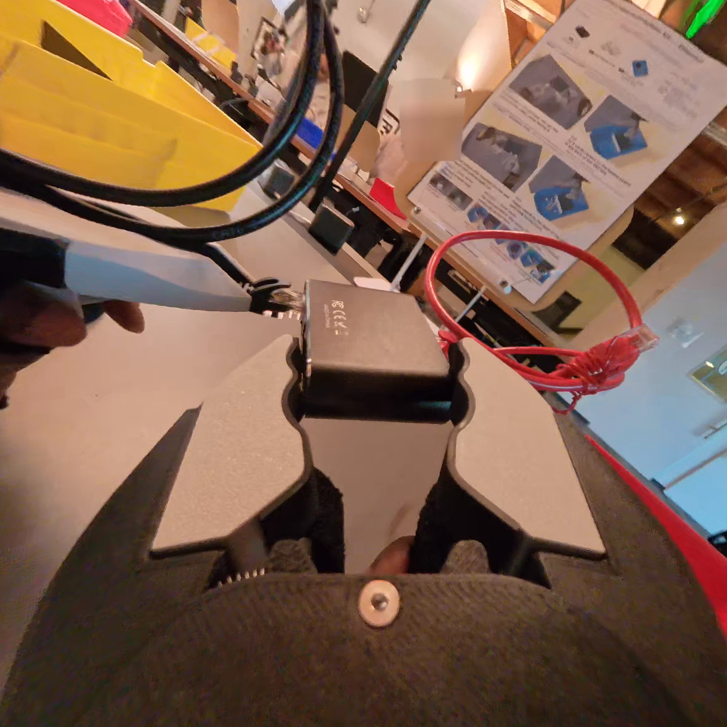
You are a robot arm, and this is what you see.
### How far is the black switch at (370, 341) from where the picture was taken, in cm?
That's 12.6 centimetres.

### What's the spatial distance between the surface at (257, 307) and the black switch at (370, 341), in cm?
About 5.2 centimetres, straight-line.

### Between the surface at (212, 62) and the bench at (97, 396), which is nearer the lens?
the bench at (97, 396)

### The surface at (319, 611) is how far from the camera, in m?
0.049 metres.

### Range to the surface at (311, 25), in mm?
Its depth is about 115 millimetres.

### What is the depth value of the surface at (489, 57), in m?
That's 4.597 metres.

